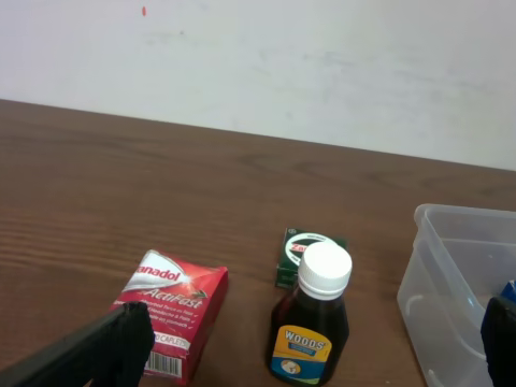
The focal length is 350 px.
Q1. How far forward of the tool tip is the dark green ointment box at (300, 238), along the tool axis?
1) 39 cm
2) 22 cm
A1. 2) 22 cm

